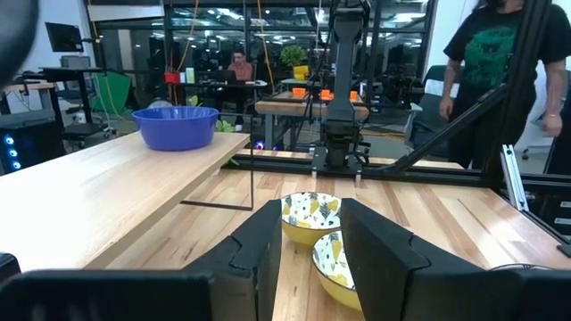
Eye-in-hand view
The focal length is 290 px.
the raised shelf at (107, 182) distance from viewpoint ... 29 centimetres
the surface at (465, 221) distance from viewpoint ... 53 centimetres
the surface at (130, 161) distance from viewpoint ... 35 centimetres
the surface at (535, 259) distance from viewpoint ... 43 centimetres
the surface at (220, 220) distance from viewpoint ... 52 centimetres
